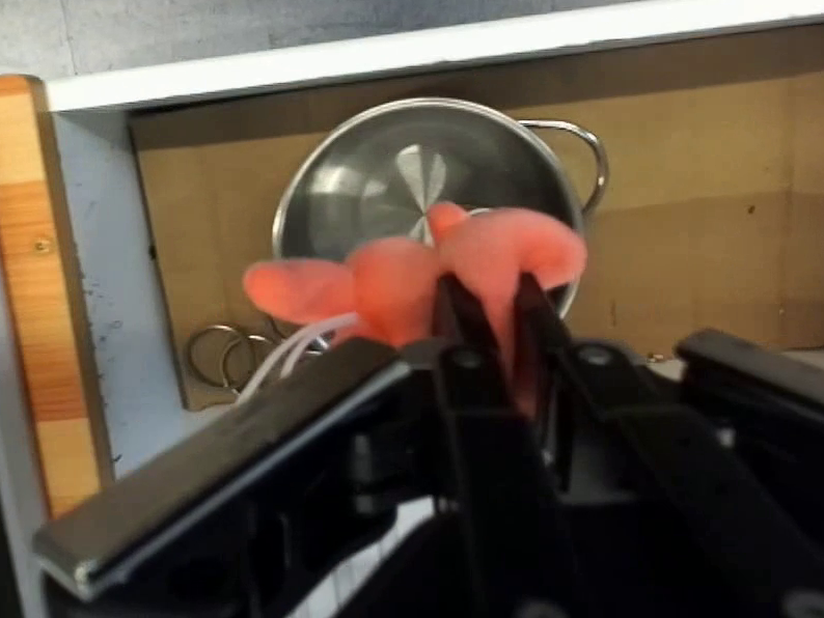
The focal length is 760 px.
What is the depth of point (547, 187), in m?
0.294
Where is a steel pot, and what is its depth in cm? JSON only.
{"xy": [374, 172], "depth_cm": 30.9}
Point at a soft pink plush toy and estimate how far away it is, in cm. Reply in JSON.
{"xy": [393, 288], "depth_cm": 17.3}
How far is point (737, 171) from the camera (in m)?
0.340
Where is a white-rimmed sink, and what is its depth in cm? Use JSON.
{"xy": [435, 53], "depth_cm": 25.7}
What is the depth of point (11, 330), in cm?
27.4
